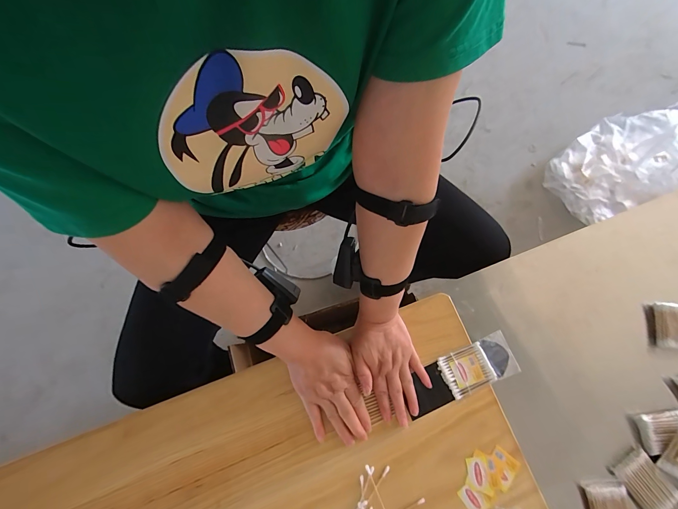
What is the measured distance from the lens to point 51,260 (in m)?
0.992

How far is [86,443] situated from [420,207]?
0.589 metres

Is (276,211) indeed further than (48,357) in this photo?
No

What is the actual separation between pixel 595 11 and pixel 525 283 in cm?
148.1

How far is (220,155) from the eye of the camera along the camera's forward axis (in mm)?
263

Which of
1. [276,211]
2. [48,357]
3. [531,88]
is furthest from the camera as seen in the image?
[531,88]

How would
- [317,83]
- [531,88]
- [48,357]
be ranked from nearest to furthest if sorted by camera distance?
[317,83] < [48,357] < [531,88]

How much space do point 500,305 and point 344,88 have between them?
48.1 cm

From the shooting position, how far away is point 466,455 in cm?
44.7

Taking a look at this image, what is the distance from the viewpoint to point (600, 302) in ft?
1.771

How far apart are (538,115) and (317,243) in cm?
95.4

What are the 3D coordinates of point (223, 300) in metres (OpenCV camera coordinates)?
(-0.131, 0.053, 0.358)

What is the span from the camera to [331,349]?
454 mm

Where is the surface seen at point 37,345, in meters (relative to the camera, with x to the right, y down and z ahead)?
(-0.972, 0.292, 1.026)

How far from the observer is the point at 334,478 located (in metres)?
0.443

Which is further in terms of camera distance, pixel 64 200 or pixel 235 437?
pixel 235 437

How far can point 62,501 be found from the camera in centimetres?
44.1

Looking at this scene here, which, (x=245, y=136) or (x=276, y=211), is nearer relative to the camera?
(x=245, y=136)

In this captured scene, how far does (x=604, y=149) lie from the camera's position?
40.92 inches

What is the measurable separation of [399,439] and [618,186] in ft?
3.742

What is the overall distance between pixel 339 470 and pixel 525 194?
1.062 metres

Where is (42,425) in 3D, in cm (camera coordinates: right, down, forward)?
(-87.4, 50.5, 93.6)

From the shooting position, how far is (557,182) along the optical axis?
1058 millimetres
